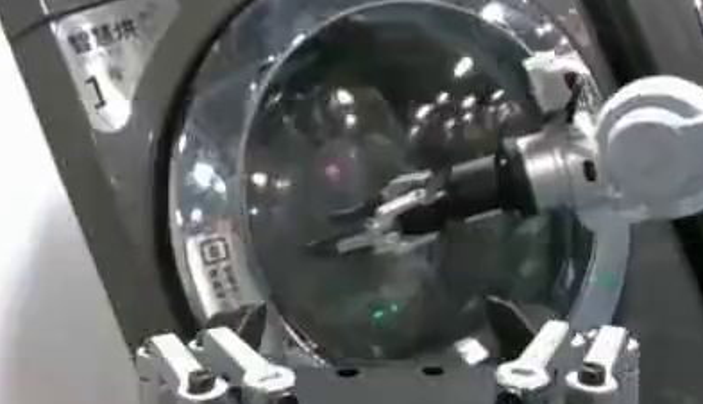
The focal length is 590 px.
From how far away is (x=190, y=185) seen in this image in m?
0.570

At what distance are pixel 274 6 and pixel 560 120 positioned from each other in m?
0.316

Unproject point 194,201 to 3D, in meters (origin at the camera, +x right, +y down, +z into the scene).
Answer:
(-0.152, -0.001, 0.571)

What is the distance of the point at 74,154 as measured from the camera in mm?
570

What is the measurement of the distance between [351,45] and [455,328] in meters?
0.336

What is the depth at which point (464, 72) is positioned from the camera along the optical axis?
688mm

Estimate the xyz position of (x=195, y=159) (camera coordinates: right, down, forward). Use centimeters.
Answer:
(-15.1, -4.1, 57.3)

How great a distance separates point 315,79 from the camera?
0.648 metres

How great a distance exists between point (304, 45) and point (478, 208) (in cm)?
26.8

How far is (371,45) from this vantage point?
2.146 ft

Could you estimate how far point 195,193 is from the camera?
1.876 ft

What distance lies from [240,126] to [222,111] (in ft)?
0.074

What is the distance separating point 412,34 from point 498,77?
0.112 meters

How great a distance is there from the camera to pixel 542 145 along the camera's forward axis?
1.467 ft

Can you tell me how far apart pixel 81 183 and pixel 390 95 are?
0.342 meters

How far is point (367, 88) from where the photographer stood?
0.668 metres

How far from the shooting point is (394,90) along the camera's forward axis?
0.676 m

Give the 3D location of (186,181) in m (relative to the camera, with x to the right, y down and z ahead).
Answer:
(-0.159, -0.020, 0.569)
